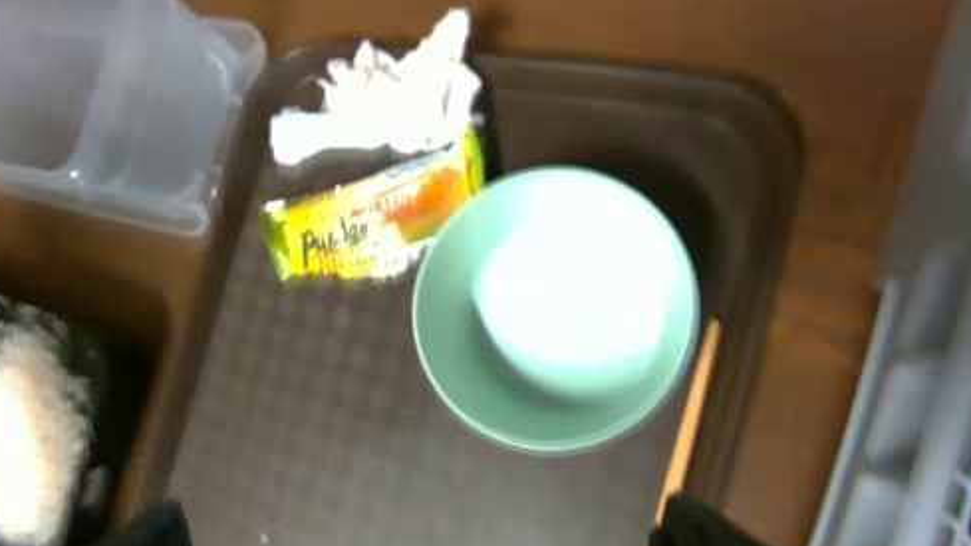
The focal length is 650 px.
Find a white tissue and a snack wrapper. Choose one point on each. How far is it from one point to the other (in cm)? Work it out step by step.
White tissue: pixel (398, 102), depth ≈ 35.4 cm
Snack wrapper: pixel (352, 231), depth ≈ 35.8 cm
Gap in the image plane ≈ 7.5 cm
Depth gap = 35.8 − 35.4 = 0.4 cm
Straight-line distance = √(gap in the image plane² + depth gap²) = √(7.5² + 0.4²) = 7.5 cm
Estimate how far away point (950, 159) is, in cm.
22.8
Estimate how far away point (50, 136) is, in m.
0.470
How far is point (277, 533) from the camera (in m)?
0.361
